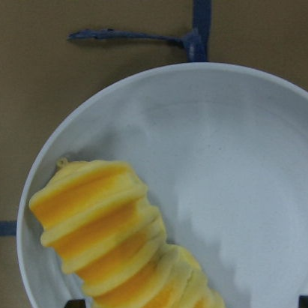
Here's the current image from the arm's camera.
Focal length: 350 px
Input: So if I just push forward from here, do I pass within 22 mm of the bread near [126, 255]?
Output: no
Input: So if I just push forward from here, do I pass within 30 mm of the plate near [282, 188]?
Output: no
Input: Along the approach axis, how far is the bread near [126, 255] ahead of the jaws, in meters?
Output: 0.013 m
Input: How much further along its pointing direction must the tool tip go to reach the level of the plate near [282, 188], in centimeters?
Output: 4.7 cm
